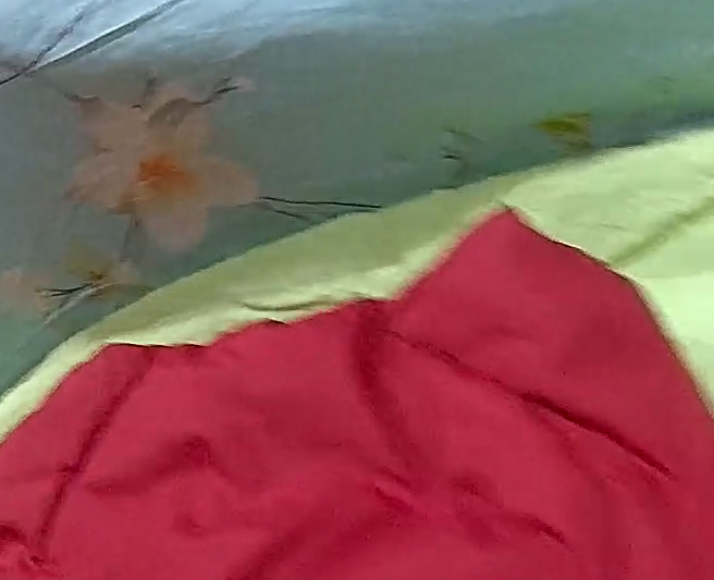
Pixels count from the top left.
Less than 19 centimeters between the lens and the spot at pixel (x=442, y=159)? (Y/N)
N.
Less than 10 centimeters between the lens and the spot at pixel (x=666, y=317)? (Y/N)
N.
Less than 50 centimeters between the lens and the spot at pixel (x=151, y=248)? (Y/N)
Y.
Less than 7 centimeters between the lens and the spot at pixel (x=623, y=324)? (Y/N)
N.
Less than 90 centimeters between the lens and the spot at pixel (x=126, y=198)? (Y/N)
Y.
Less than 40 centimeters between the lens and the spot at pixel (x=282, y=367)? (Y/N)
Y.
